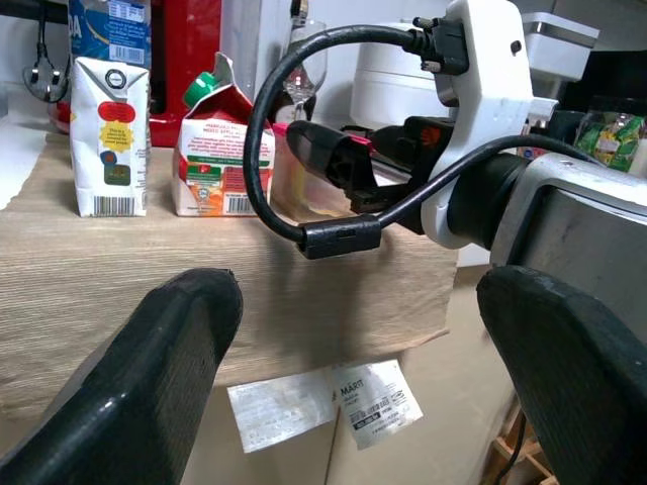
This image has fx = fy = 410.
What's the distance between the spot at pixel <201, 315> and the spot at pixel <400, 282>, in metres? Looks like 0.261 m.
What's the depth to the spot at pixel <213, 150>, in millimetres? 274 mm or so.
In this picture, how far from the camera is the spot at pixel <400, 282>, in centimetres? 32.8 cm from the camera.
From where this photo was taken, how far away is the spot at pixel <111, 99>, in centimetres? 24.1 cm, roughly.
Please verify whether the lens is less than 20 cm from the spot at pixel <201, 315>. yep
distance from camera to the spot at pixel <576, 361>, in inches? 2.7 in from the camera.
